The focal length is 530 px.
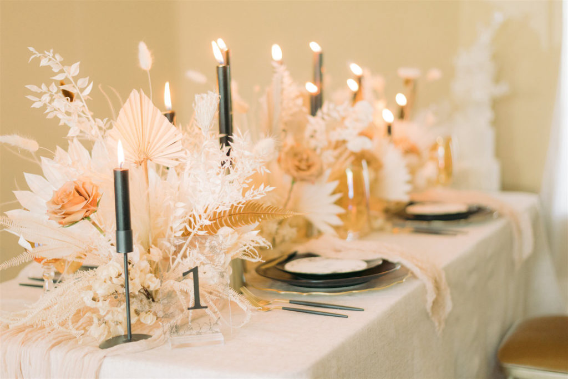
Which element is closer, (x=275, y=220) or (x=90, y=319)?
(x=90, y=319)

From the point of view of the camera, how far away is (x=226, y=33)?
206 cm

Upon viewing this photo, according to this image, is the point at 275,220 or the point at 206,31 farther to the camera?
the point at 206,31

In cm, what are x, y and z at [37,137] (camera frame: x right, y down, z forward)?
(-52, -11, 111)

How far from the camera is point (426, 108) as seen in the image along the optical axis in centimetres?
303

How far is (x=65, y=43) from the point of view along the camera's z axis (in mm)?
1272

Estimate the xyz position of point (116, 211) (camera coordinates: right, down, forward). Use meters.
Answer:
(-0.25, 0.03, 0.78)

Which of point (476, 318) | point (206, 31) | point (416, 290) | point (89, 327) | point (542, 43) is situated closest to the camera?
point (89, 327)

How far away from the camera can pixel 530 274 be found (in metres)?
2.31

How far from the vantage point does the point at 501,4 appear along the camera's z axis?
110 inches

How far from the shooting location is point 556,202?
2.73 m

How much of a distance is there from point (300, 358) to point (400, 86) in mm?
2476

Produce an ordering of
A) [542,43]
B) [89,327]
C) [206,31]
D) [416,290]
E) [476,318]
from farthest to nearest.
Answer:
[542,43]
[206,31]
[476,318]
[416,290]
[89,327]

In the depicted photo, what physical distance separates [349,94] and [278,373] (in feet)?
4.27

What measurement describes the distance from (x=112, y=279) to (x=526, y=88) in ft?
8.51

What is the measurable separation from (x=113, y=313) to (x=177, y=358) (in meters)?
0.14

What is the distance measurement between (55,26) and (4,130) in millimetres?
290

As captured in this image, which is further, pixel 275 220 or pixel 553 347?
pixel 553 347

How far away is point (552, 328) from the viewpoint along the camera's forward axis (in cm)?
167

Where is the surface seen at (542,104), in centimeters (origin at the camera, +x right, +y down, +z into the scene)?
(135, -44, 279)

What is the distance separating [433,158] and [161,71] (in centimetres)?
125

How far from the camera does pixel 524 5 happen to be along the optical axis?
2.74 metres

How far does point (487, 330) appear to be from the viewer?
1.60 metres
